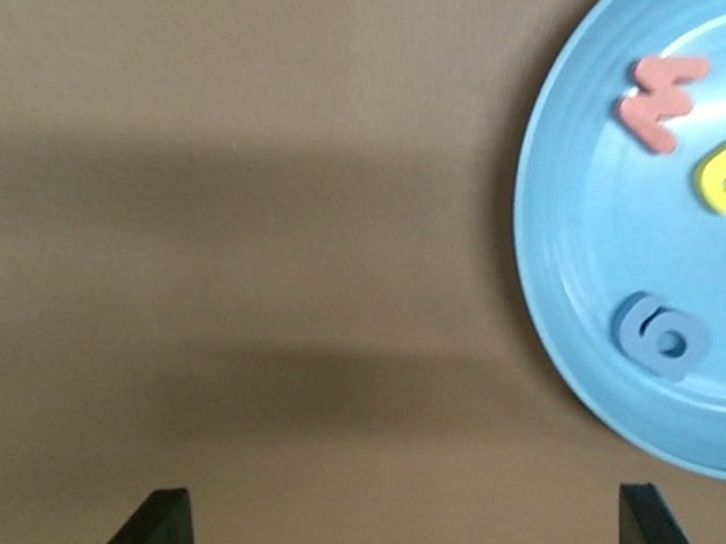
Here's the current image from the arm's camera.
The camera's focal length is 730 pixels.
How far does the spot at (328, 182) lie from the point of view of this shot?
25.8 cm
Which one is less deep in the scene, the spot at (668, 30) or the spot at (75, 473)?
the spot at (668, 30)
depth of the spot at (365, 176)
25.6 cm
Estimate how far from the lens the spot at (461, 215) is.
25.7 cm
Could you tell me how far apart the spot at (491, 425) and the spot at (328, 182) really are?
10.9 cm
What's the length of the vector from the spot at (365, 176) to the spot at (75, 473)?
15.6 cm
